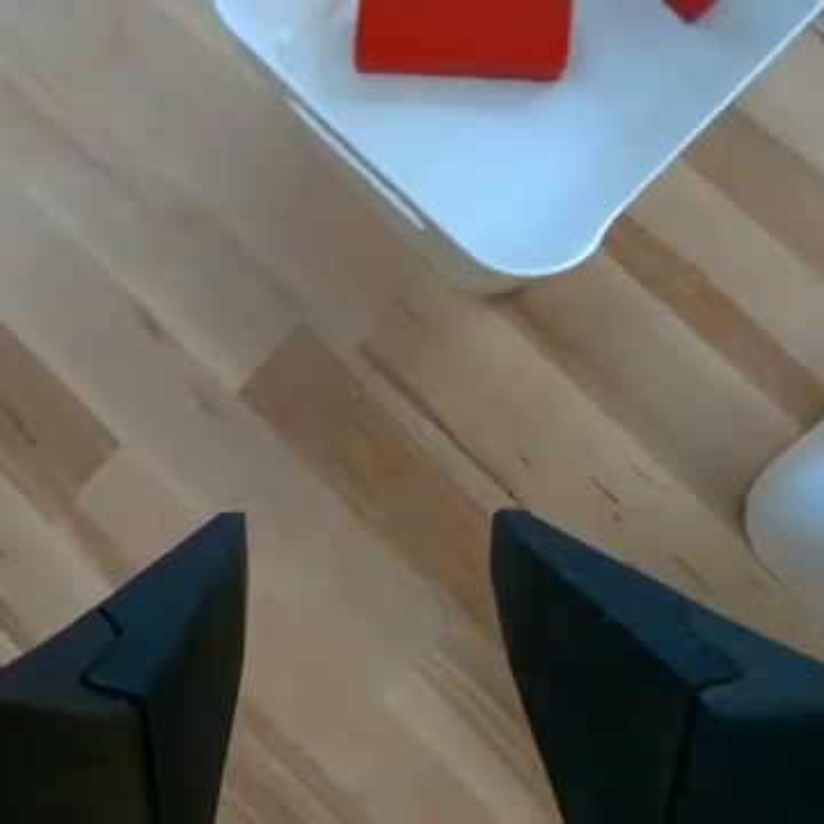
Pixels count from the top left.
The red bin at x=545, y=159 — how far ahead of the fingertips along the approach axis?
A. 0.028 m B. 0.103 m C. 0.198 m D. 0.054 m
C
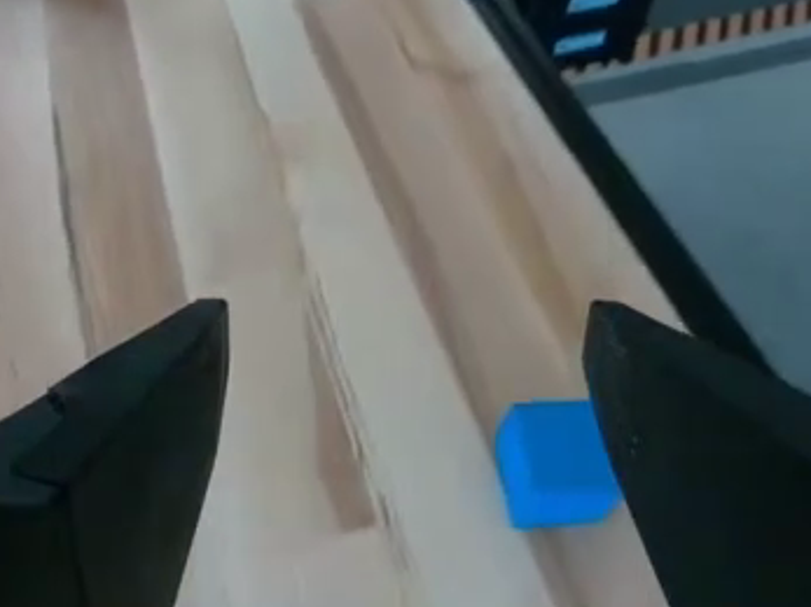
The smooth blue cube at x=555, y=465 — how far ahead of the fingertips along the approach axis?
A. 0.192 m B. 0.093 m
B
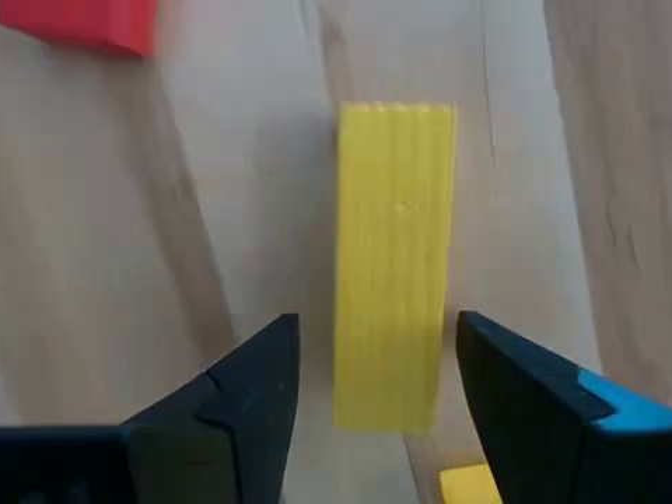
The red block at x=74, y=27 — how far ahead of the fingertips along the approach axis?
0.009 m
